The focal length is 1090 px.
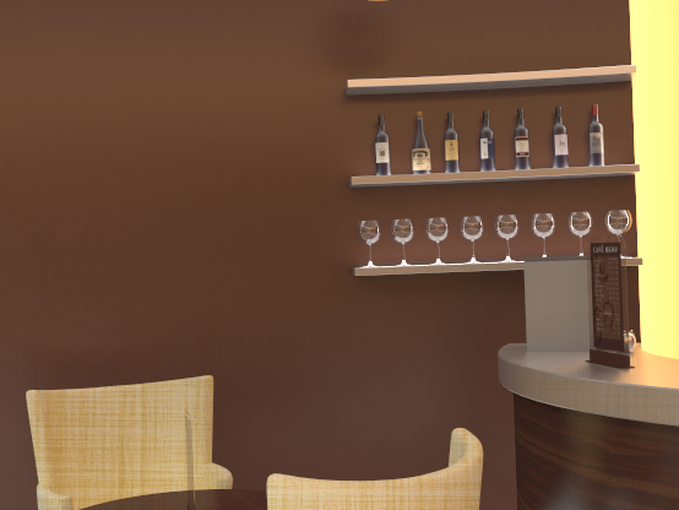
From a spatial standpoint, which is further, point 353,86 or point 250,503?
point 353,86

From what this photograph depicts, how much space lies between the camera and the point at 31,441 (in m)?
4.99

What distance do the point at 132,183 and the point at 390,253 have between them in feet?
4.17

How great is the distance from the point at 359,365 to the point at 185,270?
0.96 meters

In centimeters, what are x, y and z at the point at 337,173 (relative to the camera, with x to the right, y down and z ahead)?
(-1, -39, 525)

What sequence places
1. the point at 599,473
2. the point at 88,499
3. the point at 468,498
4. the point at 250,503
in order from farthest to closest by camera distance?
the point at 88,499, the point at 250,503, the point at 599,473, the point at 468,498

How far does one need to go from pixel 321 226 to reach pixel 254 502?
1.93 m

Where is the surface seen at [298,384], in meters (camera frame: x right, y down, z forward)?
(-0.20, 0.62, 5.24)

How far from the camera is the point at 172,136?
5.15m

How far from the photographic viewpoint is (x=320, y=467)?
17.2 ft

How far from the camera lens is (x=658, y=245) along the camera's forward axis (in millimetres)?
5870

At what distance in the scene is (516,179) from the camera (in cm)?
515

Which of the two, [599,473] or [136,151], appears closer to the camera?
[599,473]

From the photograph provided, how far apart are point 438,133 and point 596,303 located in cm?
190

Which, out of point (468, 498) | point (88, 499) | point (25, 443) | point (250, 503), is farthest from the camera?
point (25, 443)

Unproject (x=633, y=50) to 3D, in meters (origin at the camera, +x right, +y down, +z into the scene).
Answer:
(1.59, -1.10, 5.90)

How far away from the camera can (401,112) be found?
526 cm

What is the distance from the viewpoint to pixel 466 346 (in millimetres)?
5258

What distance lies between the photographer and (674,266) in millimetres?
5842

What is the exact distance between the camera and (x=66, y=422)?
4.22 m

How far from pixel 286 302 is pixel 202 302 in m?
0.40

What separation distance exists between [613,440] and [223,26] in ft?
9.68

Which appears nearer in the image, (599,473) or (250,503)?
(599,473)
